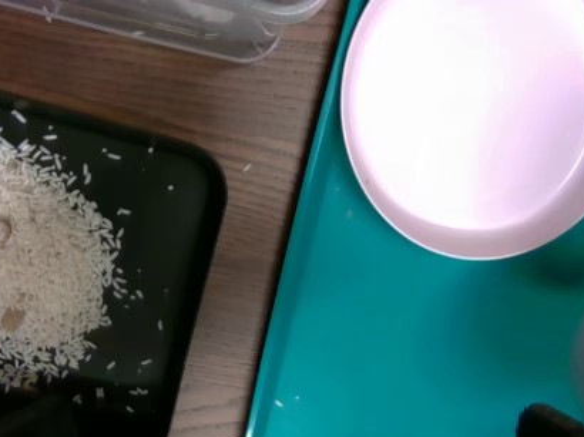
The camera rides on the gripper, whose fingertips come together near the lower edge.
Please give the horizontal and the vertical move that line up the jaws with the white bowl at (493, 90).
a: right 5 inches, down 2 inches
b: left 5 inches, up 2 inches
c: right 5 inches, up 2 inches
d: left 5 inches, down 2 inches
c

Which way to the teal tray at (420, 339) from the tool tip, left or right?
a: right
b: left
a

From the tips of the fingers, how far forward along the approach axis is the white bowl at (493, 90)?
a: 9 inches
b: 33 inches
c: 17 inches
a

How far forward along the tool axis does the teal tray at (420, 339) sit relative to the gripper's fingertips?
a: 7 inches
b: 15 inches
c: 4 inches
d: 31 inches
a

